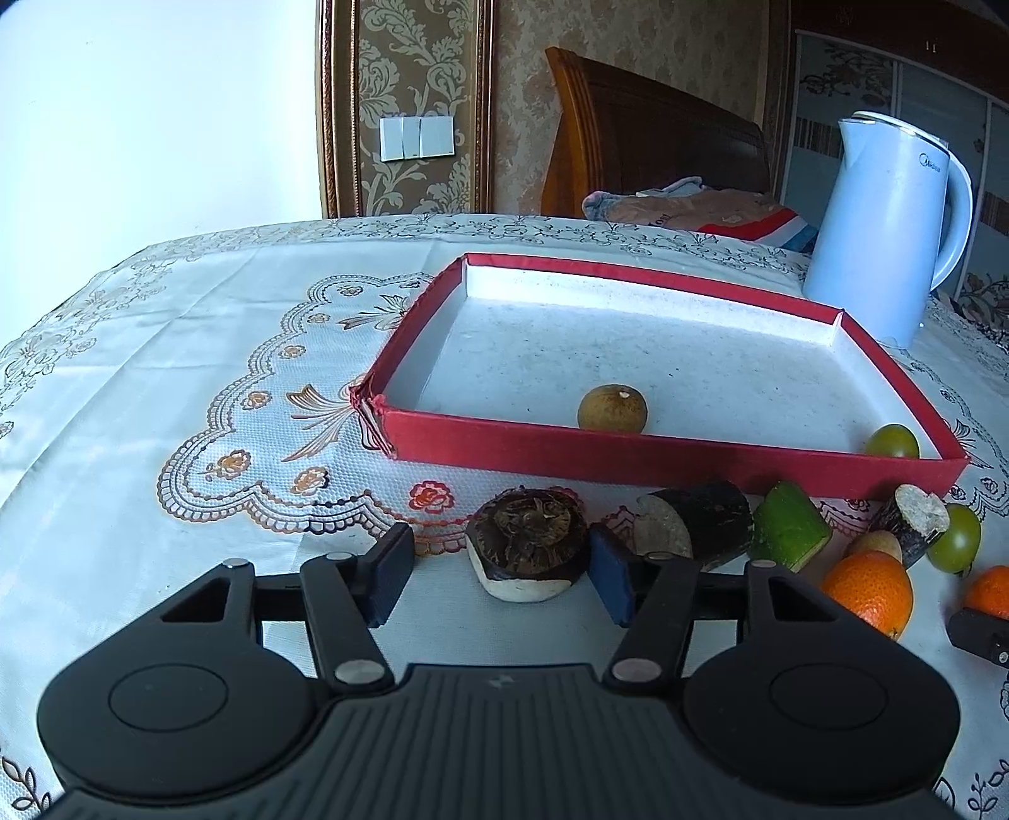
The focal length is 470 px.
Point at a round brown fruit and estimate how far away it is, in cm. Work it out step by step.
Position in the image: (615, 408)
Opposite edges: (579, 405), (646, 410)
Apparent span = √((646 - 579)² + (410 - 405)²) = 67 px
Physical span ≈ 3.0 cm
Distance = focal length · physical span / apparent span = 470 · 3.0 / 67 = 21.0 cm
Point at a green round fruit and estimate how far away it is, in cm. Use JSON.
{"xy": [895, 442], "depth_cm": 17.9}
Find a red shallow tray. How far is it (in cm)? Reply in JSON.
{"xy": [485, 300], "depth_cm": 34.0}
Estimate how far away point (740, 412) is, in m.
0.24
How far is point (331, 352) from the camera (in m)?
0.28
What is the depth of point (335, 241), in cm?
48.1
